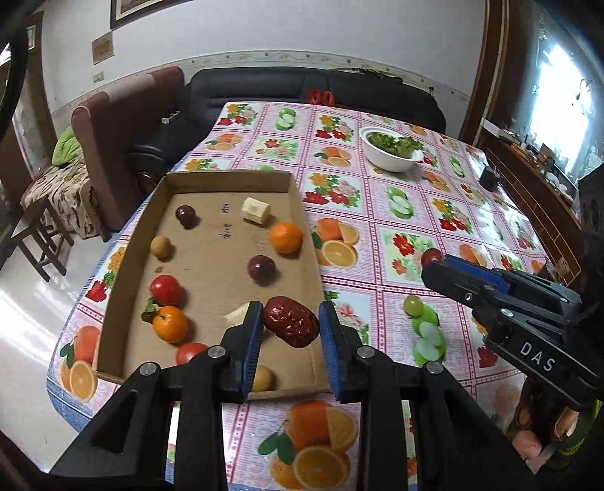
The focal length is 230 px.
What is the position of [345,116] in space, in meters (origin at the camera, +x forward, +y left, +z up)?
(0.536, -0.147, 0.348)

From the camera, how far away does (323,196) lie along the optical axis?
37.2 centimetres

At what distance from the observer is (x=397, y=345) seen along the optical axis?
0.698 feet

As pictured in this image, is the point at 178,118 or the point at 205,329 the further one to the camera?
the point at 178,118

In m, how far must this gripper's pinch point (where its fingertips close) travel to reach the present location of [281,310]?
0.017

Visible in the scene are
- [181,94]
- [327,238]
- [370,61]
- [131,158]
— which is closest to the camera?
[327,238]

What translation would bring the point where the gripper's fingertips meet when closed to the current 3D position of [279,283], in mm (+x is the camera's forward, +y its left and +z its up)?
(122, 12, -4)

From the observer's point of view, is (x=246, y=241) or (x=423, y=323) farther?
(x=246, y=241)

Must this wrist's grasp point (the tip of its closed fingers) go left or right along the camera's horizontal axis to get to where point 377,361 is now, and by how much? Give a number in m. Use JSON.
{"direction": "right", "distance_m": 0.032}

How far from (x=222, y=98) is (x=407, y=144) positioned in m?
1.387

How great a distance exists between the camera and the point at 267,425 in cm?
15.4

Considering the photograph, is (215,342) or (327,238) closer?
(215,342)

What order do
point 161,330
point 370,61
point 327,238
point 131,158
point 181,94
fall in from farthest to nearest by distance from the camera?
1. point 181,94
2. point 370,61
3. point 131,158
4. point 327,238
5. point 161,330

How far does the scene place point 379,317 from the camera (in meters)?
0.236

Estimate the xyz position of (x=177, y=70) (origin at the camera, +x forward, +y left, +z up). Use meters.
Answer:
(1.246, 0.870, 1.366)

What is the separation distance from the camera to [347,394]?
0.065 m

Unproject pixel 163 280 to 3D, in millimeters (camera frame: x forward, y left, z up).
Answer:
(205, 125, -33)

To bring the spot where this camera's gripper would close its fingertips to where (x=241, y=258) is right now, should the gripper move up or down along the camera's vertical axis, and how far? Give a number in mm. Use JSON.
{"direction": "up", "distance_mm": 23}

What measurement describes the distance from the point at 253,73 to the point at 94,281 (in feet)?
5.169

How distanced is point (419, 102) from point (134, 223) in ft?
5.729

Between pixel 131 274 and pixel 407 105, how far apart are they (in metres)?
1.728

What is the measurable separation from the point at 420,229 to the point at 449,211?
4.61 inches

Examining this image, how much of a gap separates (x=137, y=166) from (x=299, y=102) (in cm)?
107.9

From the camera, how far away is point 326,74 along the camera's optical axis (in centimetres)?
121.7

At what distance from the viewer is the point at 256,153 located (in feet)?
1.465

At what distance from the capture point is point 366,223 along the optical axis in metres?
0.337

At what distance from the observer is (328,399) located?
0.574ft
